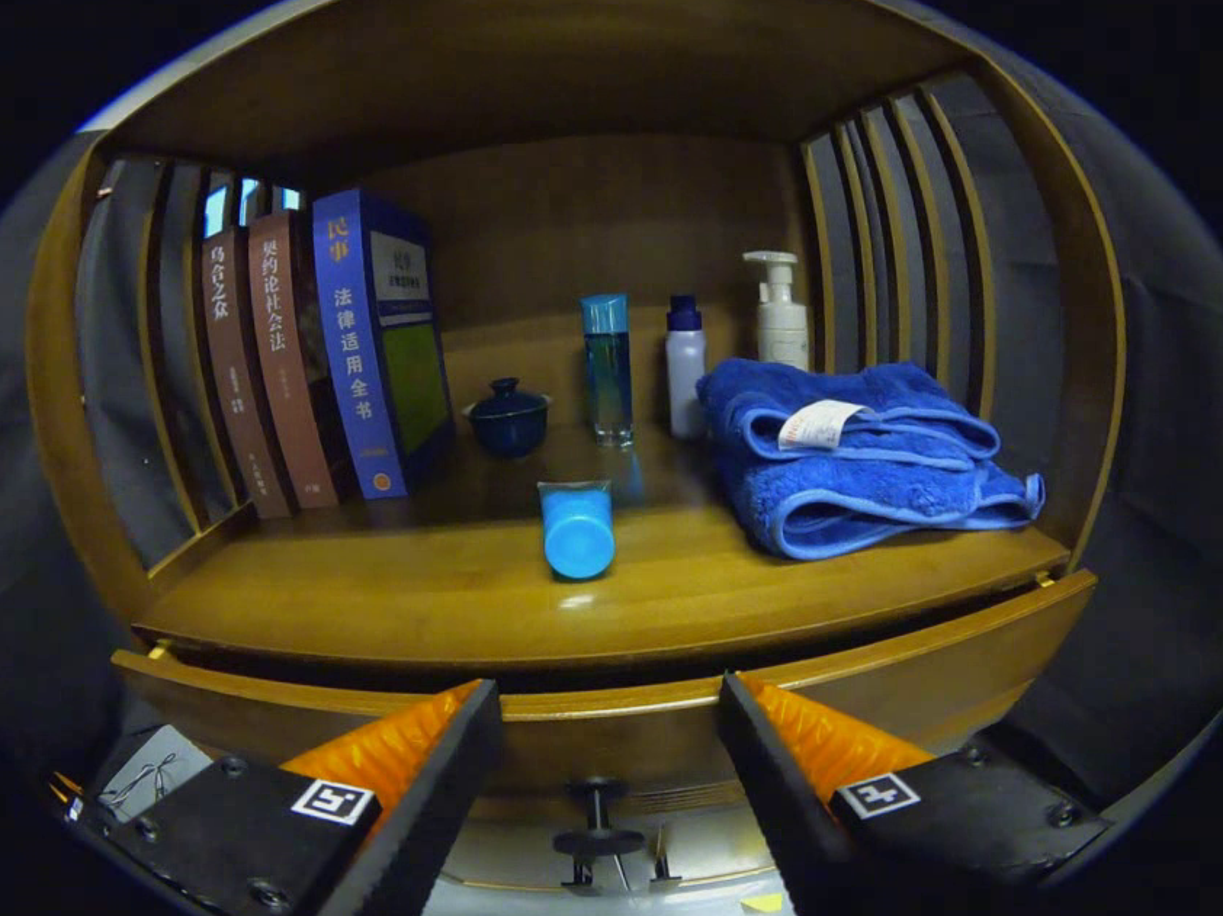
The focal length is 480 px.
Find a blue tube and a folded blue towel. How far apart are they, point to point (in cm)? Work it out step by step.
Blue tube: pixel (577, 526), depth: about 20.3 cm
Folded blue towel: pixel (863, 473), depth: about 19.1 cm
Difference across the image: about 13.0 cm
Depth difference = 20.3 - 19.1 = 1.2 cm
Total distance = sqrt(difference across the image^2 + depth difference^2) = sqrt(13.0^2 + 1.2^2) = 13.1 cm
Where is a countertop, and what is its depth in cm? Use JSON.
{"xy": [392, 597], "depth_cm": 20.5}
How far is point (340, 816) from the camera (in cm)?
5.4
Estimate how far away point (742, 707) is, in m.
0.112
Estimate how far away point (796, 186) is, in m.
0.368
